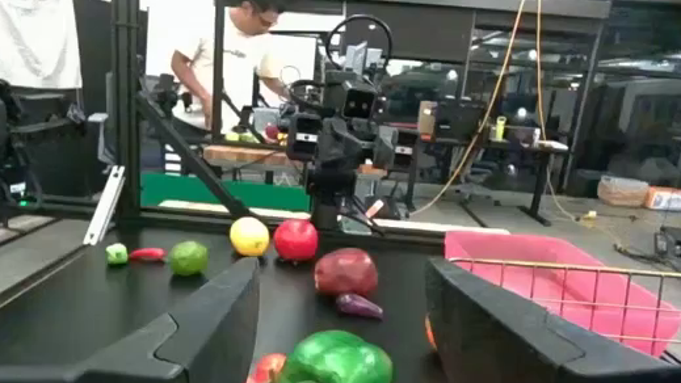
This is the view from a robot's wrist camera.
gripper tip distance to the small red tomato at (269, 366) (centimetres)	28.1
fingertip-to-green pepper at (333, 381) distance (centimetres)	20.9
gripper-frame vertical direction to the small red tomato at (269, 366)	down
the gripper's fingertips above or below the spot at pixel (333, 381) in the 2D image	above
